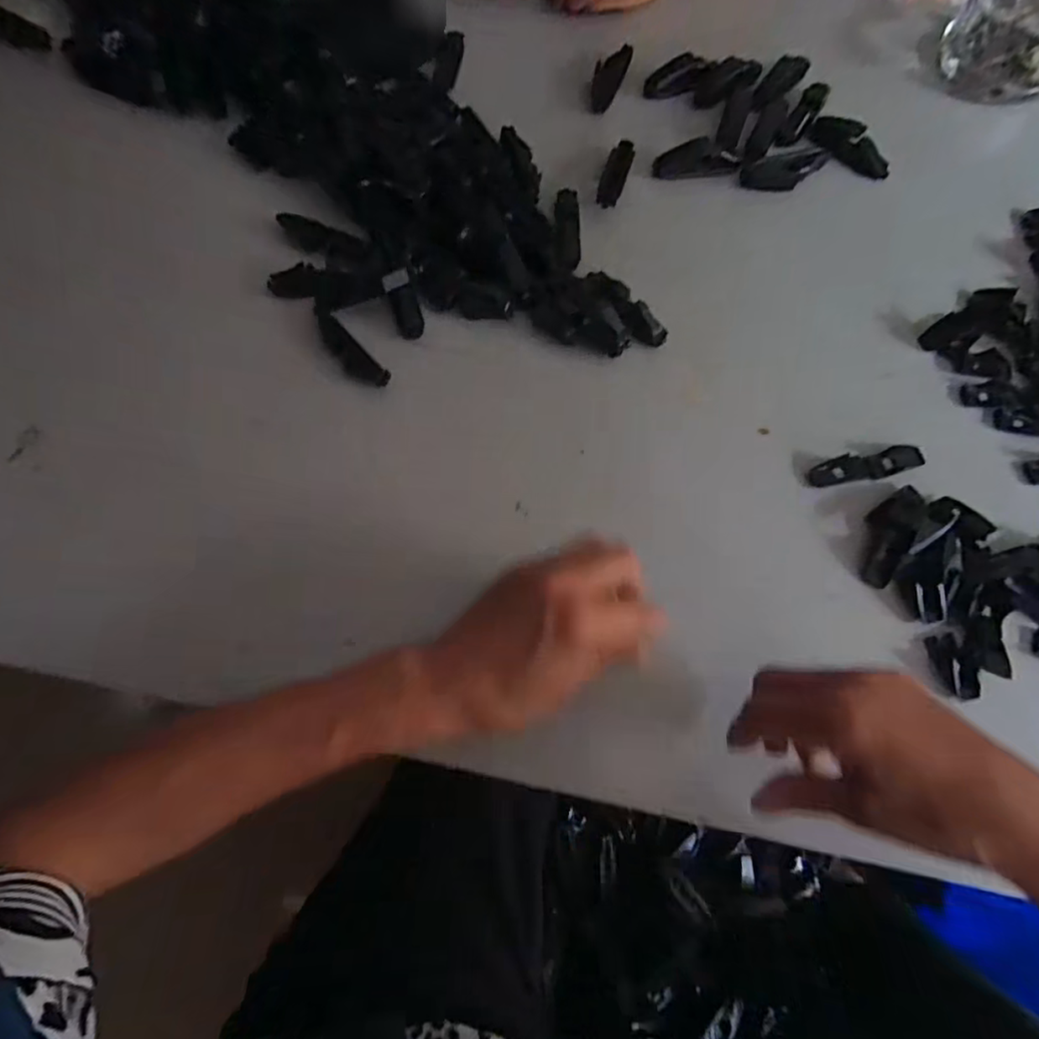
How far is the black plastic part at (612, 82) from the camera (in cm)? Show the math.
Opposite edges: (626, 43), (597, 114)
Physical size ≈ 6.9 cm
Size in pixels = √((626 − 597)² + (114 − 43)²) = 77 px
Focal length ≈ 590 px
Distance = focal length × physical size / size in pixels = 590 × 6.9 / 77 = 52.9 cm
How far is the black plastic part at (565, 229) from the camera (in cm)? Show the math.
Opposite edges: (566, 188), (570, 270)
Physical size ≈ 6.7 cm
Size in pixels = √((570 − 566)² + (270 − 188)²) = 82 px
Distance = focal length × physical size / size in pixels = 590 × 6.7 / 82 = 48.2 cm
